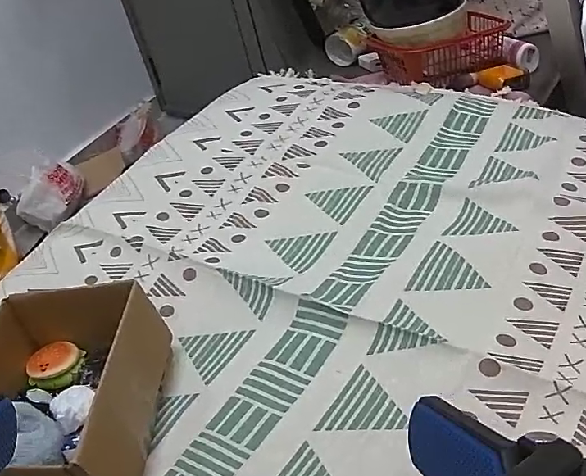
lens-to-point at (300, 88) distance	0.915 meters
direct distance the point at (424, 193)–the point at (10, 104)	1.333 meters
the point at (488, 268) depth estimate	0.549 meters
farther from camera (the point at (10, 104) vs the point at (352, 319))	the point at (10, 104)
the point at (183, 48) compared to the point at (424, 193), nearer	the point at (424, 193)
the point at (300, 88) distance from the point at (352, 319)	0.486 meters
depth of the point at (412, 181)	0.682 meters
